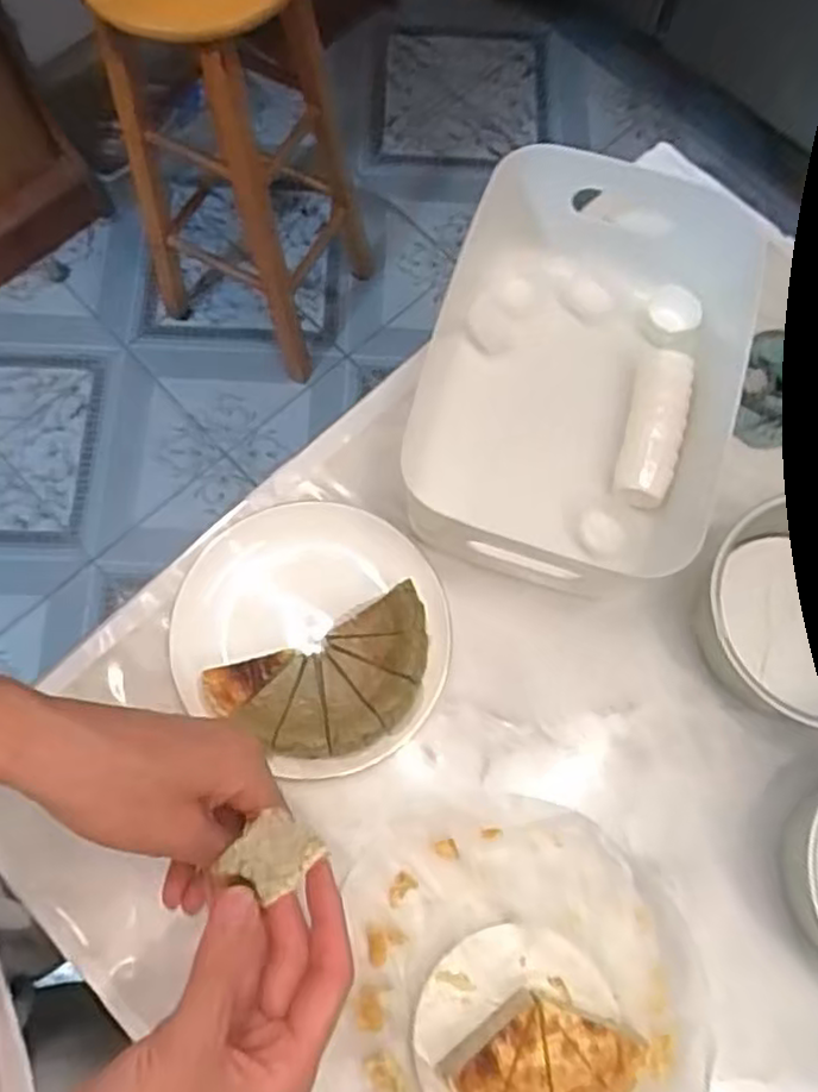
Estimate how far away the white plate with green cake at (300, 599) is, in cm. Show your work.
Edge pixels: (168, 641), (452, 641)
Actual span ≈ 19.8 cm
Span in pixels = 452 − 168 = 284 px
Focal length ≈ 820 px
Depth = focal length × actual span / span in pixels = 820 × 19.8 / 284 = 57.2 cm
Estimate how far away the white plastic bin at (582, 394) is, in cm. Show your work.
Edge pixels: (638, 164), (529, 580)
Actual span ≈ 32.1 cm
Span in pixels = √((638 − 529)² + (580 − 164)²) = 430 px
Depth = focal length × actual span / span in pixels = 820 × 32.1 / 430 = 61.2 cm
